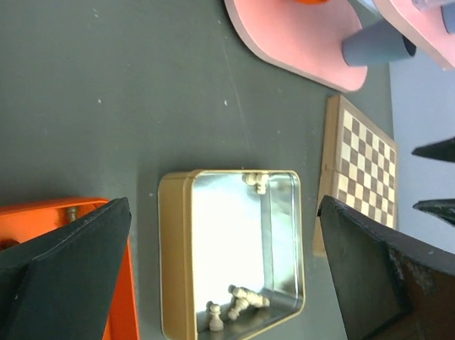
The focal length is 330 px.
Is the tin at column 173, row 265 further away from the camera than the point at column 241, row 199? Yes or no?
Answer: no
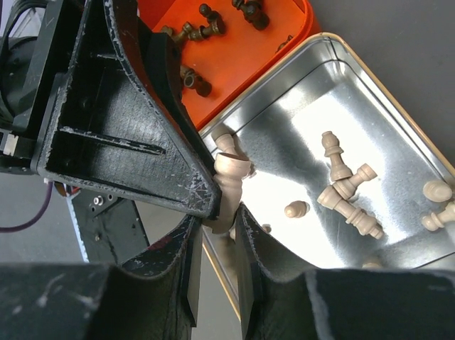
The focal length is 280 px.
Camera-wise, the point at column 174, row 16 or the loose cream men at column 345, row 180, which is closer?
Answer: the loose cream men at column 345, row 180
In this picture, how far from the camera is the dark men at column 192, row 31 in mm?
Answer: 306 millimeters
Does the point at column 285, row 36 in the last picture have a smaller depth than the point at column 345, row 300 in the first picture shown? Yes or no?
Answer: no
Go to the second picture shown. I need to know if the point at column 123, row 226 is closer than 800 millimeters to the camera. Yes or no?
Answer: yes
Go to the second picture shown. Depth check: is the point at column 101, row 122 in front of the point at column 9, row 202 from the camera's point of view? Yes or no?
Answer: yes
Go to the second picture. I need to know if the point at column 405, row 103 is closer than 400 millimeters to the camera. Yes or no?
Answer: yes
